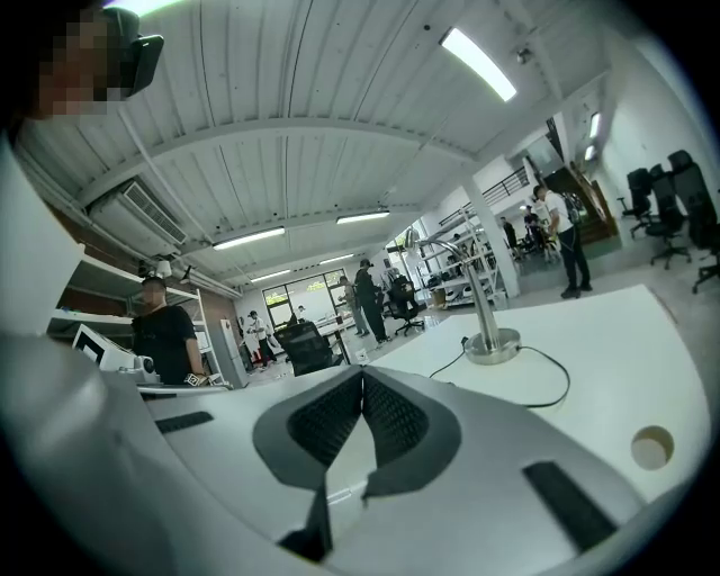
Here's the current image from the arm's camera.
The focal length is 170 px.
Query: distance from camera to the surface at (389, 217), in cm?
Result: The camera is 401.3 centimeters from the surface at (389, 217).
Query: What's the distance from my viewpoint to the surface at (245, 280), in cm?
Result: Close to 415.5 centimeters.
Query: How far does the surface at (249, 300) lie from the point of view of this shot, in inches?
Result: Maybe 165.2 inches.
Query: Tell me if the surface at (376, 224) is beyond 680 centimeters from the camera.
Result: no
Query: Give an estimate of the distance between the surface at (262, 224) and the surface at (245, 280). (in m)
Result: Around 2.233 meters, point to point.
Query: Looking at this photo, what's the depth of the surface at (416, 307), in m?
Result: About 3.153 meters from the camera.
